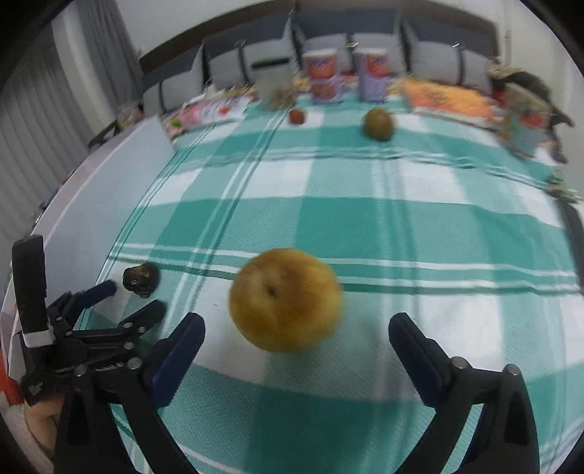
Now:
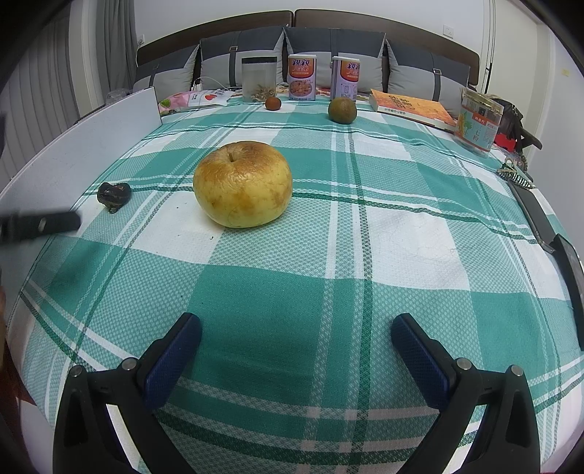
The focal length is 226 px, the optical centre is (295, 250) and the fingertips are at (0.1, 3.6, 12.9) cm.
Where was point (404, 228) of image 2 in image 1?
[457, 323]
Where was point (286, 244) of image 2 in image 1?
[338, 364]
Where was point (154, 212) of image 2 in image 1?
[191, 309]
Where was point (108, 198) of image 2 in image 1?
[137, 289]
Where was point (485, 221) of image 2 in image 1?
[534, 281]
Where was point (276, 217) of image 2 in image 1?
[327, 337]
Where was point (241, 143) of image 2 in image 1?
[276, 253]
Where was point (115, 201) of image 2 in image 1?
[144, 291]
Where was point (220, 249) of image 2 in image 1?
[271, 375]
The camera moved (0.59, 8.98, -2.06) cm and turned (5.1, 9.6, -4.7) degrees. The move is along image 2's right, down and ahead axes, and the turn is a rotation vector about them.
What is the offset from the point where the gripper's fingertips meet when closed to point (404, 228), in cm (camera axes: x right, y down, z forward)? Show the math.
Match in image 1: (457, 323)
Lens distortion: too large to triangulate
Depth ≈ 15.7 cm
Right of the camera ≈ 8.3 cm
Down from the camera ≈ -1.7 cm
Offset = (right, down, depth) - fingertips = (8.3, -1.7, 15.7) - (0.1, 3.6, 12.9) = (8.2, -5.3, 2.8) cm
Between the fingers? no
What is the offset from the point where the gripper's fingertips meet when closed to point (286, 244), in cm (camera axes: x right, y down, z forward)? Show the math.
Match in image 1: (338, 364)
Lens distortion: too large to triangulate
Depth ≈ 14.6 cm
Right of the camera = (x - centre x) × depth / focal length = (286 - 295) × 14.6 / 226 = -0.6 cm
Down from the camera = (y - centre y) × depth / focal length = (244 - 250) × 14.6 / 226 = -0.4 cm
Offset = (right, down, depth) - fingertips = (-0.6, -0.4, 14.6) - (0.1, 3.6, 12.9) = (-0.7, -4.0, 1.7) cm
Between the fingers? no
